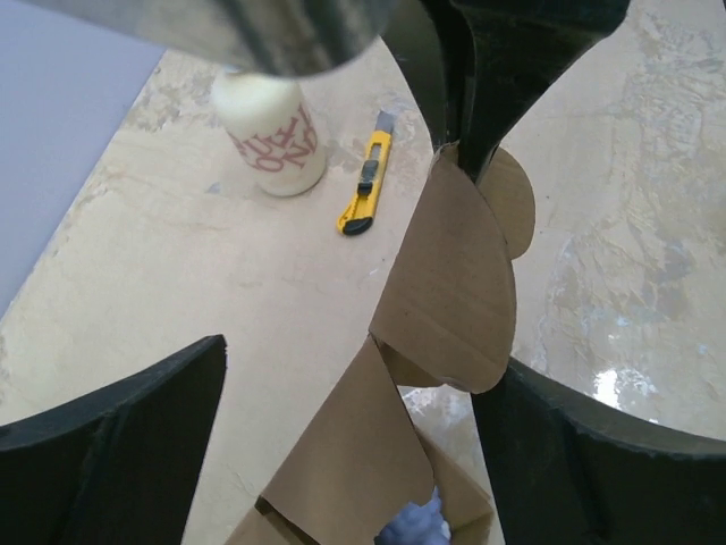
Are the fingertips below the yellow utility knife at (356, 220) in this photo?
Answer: yes
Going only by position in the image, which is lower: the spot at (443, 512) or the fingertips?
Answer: the spot at (443, 512)
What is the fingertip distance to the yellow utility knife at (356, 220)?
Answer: approx. 27.8cm
